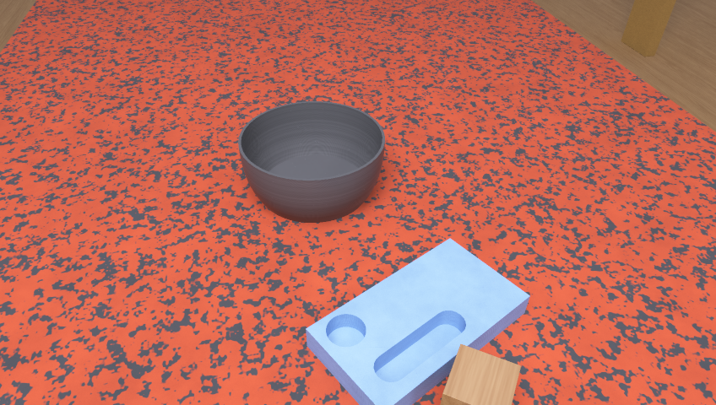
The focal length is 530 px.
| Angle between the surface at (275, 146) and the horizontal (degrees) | 72 deg |
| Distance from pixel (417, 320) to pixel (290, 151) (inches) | 13.4 inches |
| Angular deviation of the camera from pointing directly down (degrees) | 51 deg |
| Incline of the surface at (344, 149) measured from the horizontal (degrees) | 67 deg |
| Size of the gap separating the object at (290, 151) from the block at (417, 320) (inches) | 4.4 inches |
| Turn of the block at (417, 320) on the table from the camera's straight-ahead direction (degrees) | 50 deg |
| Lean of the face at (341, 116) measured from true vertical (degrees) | 3 deg |
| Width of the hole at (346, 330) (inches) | 1.5 inches |
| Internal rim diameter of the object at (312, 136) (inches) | 6.8 inches |
